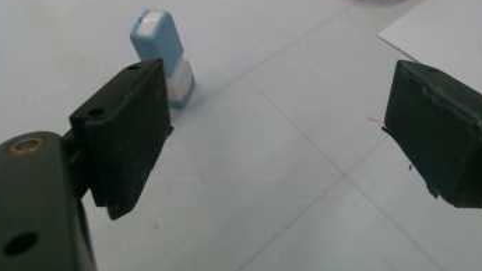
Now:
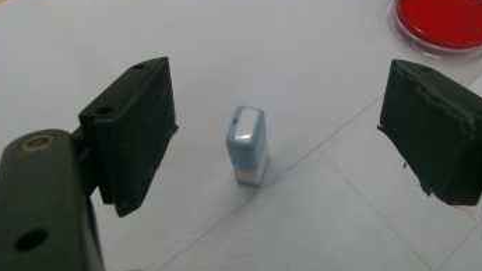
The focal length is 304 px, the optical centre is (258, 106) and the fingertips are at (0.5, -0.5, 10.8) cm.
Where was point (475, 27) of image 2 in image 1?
out of view
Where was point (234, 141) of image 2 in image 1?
[137, 36]
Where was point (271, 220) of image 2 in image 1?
[192, 135]
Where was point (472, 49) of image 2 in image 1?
out of view
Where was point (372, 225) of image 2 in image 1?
[290, 138]
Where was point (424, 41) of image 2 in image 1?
out of view
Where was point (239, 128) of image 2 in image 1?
[143, 25]
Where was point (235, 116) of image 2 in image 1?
[140, 16]
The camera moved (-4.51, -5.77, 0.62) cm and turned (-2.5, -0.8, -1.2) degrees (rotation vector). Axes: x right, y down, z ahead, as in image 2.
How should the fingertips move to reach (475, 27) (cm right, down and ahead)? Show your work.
Match in image 1: out of view, so can't triangulate
Estimated depth ≈ 23.1 cm
Right of the camera ≈ 16.7 cm
Down from the camera ≈ -6.1 cm
From the fingertips = (right, down, depth) - fingertips = (16.7, -6.1, 23.1) - (0.5, -0.5, 10.8) = (16.2, -5.6, 12.3) cm
If I closed now, would that point be between the fingertips? no
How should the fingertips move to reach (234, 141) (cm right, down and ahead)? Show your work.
Match in image 1: (137, 36)
Lens distortion: small
Corrected for the turn = (137, 36) rotated by (2.5, 0.8, 1.2) degrees = (142, 20)
Disparity in y = 20 - 141 = -121 px
Pixels from centre = 20 - 106 = -86 px
Depth = (focal length * move down - pixels from centre * move ahead) / disparity = (304 * (-5.77) - (-86) * 0.62) / (-121) = (-1754.08 - (-53.32)) / (-121) = -1700.76 / (-121) = 14.1 cm
Right of the camera = (x - centre x) * depth / focal length = (234 - 258) * 14.1 / 304 = -1.1 cm
Down from the camera = (y - centre y) * depth / focal length = (141 - 106) * 14.1 / 304 = 1.6 cm
From the fingertips = (right, down, depth) - fingertips = (-1.1, 1.6, 14.1) - (0.5, -0.5, 10.8) = (-1.6, 2.1, 3.3) cm
If I closed now, would that point be between the fingertips? no
